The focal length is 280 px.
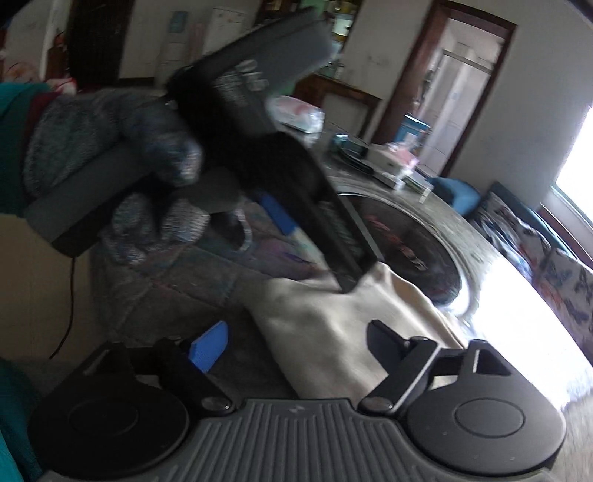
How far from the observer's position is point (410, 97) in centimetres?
222.3

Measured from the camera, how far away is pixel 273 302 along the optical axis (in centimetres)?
18.6

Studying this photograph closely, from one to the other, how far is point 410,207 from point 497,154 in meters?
1.877

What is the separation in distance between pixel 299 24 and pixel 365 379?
0.652ft

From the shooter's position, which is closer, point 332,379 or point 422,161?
point 332,379

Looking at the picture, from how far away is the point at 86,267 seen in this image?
0.171 m

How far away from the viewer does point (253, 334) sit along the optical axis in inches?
7.21

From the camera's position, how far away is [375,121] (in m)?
2.432

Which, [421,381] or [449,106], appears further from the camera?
[449,106]

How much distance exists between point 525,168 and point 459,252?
1.884 meters

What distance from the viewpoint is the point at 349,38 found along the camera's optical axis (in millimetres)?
2326

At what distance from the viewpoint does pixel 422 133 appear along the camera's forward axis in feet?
10.910

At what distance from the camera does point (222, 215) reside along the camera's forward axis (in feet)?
0.503

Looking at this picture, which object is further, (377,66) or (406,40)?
(377,66)

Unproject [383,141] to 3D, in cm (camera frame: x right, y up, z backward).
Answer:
(87.5, 117.5, -252.4)

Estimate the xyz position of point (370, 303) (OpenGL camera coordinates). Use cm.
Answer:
(5.7, -3.6, -21.0)

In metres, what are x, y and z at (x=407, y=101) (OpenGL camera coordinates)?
(1.087, 1.541, -2.246)

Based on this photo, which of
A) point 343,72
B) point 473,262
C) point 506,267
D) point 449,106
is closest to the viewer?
point 473,262

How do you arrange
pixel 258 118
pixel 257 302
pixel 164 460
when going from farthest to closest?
1. pixel 257 302
2. pixel 258 118
3. pixel 164 460

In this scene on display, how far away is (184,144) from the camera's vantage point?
99mm

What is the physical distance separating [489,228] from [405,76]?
1.638 metres

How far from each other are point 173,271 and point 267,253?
0.089m

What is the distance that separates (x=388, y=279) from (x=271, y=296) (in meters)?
0.116
